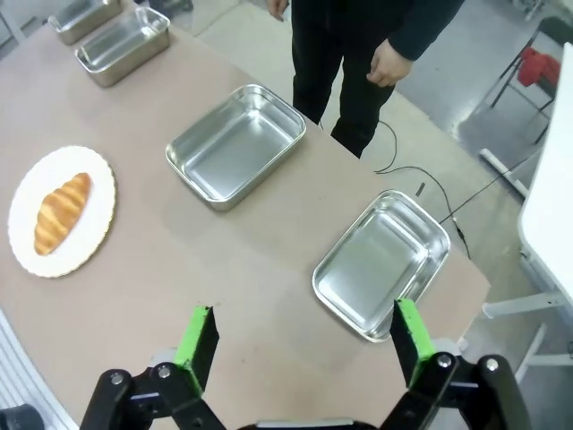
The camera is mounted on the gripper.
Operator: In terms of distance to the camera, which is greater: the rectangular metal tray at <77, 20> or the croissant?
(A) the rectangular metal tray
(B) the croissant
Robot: A
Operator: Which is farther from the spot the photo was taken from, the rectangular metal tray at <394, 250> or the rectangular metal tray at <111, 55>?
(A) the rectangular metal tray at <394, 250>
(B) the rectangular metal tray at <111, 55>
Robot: B
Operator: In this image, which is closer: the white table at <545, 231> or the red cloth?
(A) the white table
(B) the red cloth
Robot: A
